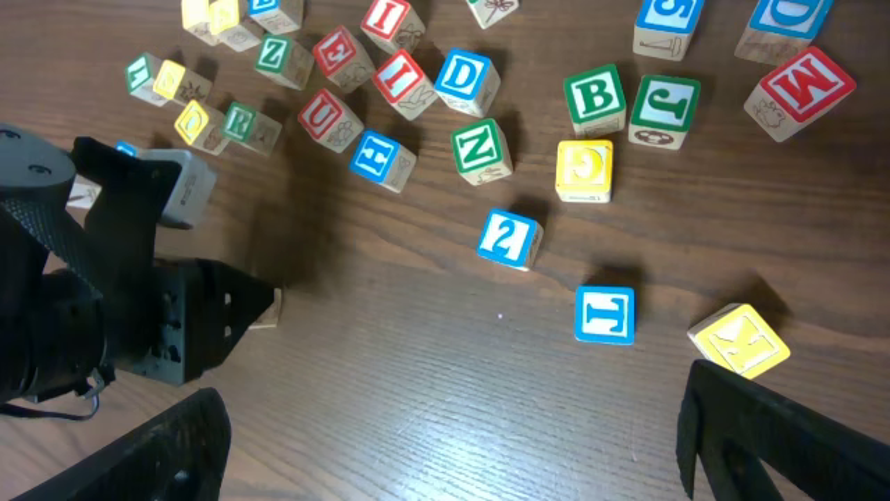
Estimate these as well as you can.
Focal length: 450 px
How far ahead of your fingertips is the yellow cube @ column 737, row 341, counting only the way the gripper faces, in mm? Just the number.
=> 111
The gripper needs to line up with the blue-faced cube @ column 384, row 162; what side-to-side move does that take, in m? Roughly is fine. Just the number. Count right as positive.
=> -0.04
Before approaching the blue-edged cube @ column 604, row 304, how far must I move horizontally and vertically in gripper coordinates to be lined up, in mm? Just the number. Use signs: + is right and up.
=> [88, -58]
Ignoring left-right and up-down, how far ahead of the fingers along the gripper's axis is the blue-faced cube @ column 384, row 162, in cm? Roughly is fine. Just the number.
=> 23
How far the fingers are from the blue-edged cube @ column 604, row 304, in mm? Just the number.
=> 174
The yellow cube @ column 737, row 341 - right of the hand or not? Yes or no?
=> Yes
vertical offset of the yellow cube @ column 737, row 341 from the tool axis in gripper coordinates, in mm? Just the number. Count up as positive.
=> -62
